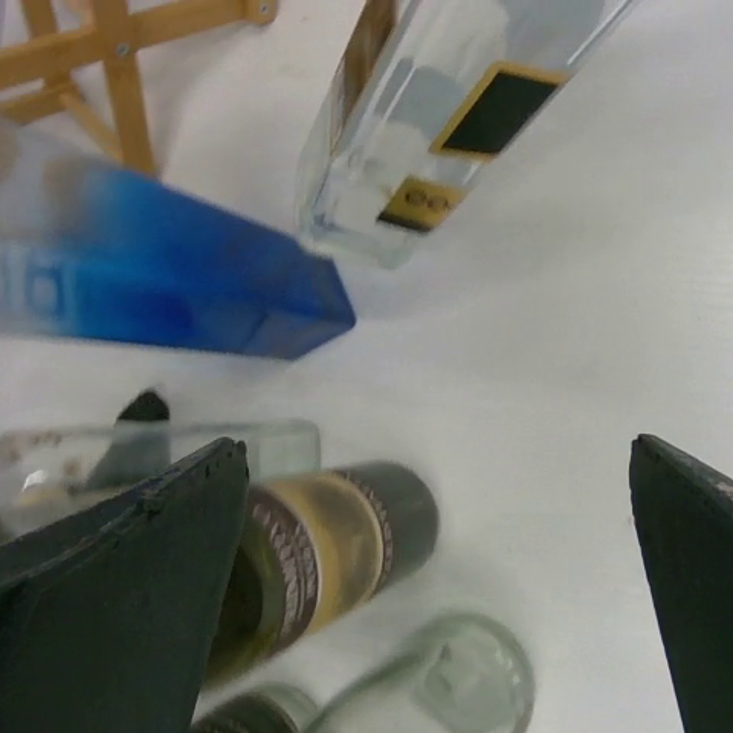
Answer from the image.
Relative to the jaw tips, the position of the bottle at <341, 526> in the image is lower.
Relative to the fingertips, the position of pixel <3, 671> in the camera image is lower.
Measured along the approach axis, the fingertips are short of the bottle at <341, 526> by 5.3 cm.
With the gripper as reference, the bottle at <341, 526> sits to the left.
